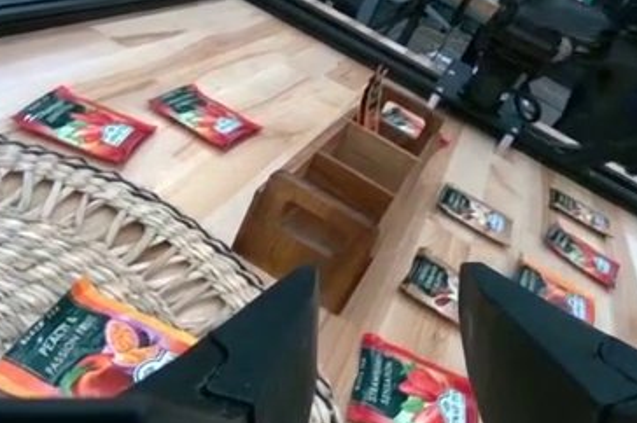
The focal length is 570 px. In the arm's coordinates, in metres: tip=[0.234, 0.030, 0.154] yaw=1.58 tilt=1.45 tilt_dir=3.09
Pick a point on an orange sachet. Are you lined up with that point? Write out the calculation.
Orange sachet: at (86, 355)
Spot straight below the gripper: below the image
Gap right in the image ≈ -0.063 m
Gap up in the image ≈ 0.091 m
Image right, in the arm's axes = (cos(yaw), sin(yaw)) = (cos(1.58), sin(1.58)) = (-0.009, 1.000)
Image up, in the arm's axes = (-sin(yaw), cos(yaw)) = (-1.000, -0.009)
Move = gap right × image right + gap up × image up = -0.063 × (-0.009, 1.000) + 0.091 × (-1.000, -0.009) = (-0.090, -0.064) m
Goal = tip + move = (0.234, 0.030) + (-0.090, -0.064) = (0.144, -0.034) m
Distance to move = √((-0.090)² + (-0.064)²) = 0.110 m
Lined up (within 0.02 m)? 0.110 ≥ 0.02, so no
